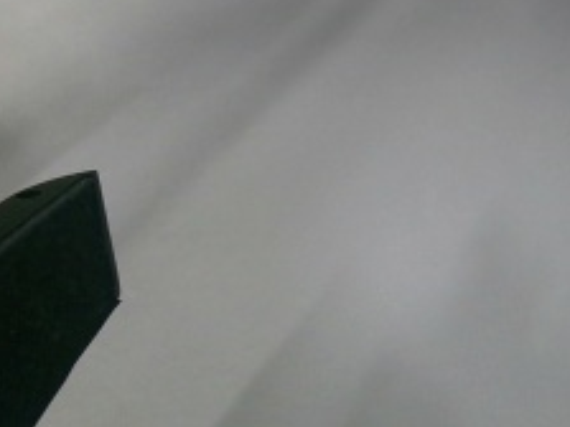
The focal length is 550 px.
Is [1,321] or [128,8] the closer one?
[1,321]

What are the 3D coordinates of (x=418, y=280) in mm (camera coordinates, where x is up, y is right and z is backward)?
(-18, 37, -148)

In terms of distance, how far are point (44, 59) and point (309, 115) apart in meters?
0.107

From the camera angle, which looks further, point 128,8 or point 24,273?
point 128,8

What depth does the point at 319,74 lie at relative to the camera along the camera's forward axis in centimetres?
19.8

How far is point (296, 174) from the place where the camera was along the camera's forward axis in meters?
0.174

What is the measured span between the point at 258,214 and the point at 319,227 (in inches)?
0.74

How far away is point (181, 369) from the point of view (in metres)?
0.143

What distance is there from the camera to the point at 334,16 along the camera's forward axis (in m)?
0.217

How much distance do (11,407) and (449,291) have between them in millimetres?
107

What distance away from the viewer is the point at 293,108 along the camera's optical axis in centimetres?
19.0

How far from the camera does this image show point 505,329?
137 millimetres

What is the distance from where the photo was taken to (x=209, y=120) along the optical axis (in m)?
0.191

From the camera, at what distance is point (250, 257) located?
0.159 metres

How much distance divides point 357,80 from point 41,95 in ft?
0.372

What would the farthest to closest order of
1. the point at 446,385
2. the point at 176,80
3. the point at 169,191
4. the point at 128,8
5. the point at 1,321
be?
the point at 128,8 > the point at 176,80 > the point at 169,191 > the point at 446,385 > the point at 1,321

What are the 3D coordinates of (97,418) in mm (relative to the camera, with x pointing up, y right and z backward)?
(-49, -44, -138)

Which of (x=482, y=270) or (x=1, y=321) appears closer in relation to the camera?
(x=1, y=321)

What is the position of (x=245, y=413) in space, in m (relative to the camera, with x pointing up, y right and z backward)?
(-0.048, -0.009, -0.134)

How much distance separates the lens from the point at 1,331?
0.071m

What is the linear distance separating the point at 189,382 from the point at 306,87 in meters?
0.107

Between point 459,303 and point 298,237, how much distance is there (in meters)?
0.049

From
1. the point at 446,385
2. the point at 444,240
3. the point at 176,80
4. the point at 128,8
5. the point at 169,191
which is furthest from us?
the point at 128,8
